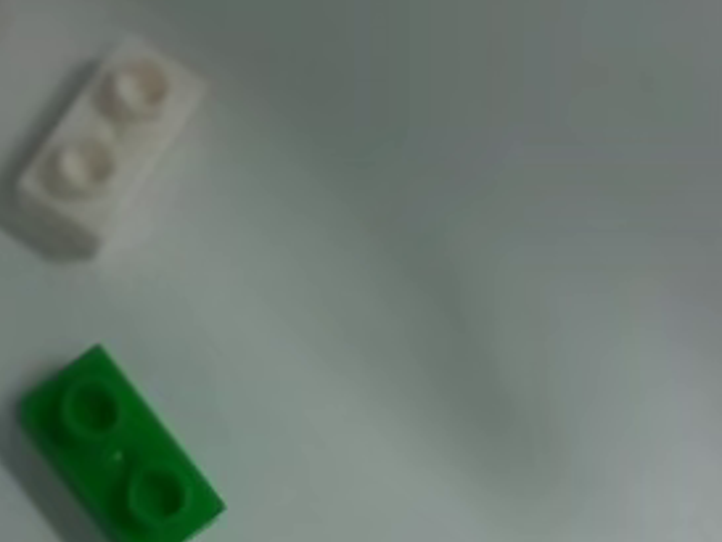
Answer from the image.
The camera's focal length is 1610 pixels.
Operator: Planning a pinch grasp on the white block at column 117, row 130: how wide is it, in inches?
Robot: That'd be about 0.6 inches.
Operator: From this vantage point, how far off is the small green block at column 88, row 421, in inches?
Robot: Maybe 9.2 inches.
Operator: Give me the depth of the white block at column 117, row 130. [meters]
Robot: 0.244 meters from the camera.
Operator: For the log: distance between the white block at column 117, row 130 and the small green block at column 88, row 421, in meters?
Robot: Approximately 0.046 meters.
